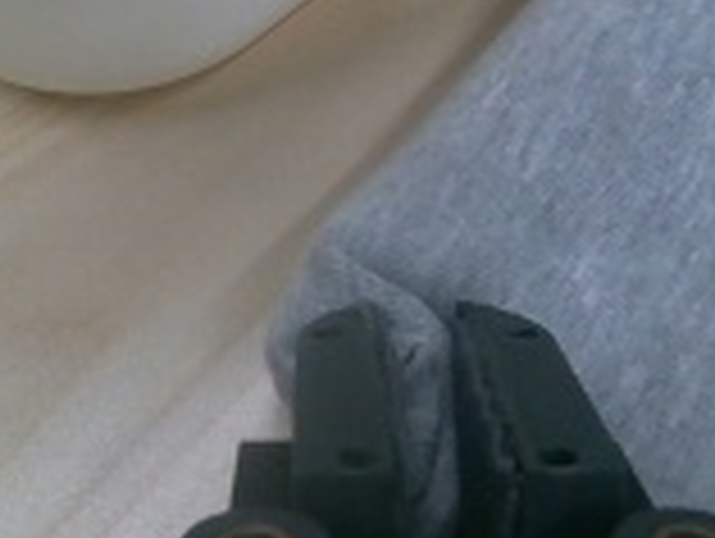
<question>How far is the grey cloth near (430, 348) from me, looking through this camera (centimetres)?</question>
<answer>10.1 cm or so.</answer>
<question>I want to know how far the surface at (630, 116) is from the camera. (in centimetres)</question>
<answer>Approximately 12.4 cm.</answer>
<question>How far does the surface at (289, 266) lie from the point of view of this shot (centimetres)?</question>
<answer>Looks like 12.6 cm.</answer>
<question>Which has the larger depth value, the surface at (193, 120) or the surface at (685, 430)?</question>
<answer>The surface at (193, 120) is the more distant one.</answer>
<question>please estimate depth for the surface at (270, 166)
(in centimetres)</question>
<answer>Close to 13.9 cm.</answer>
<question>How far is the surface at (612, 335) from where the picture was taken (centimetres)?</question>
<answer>Roughly 10.6 cm.</answer>
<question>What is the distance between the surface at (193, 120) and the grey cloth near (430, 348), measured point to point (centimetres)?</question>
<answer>About 6.0 cm, straight-line.</answer>
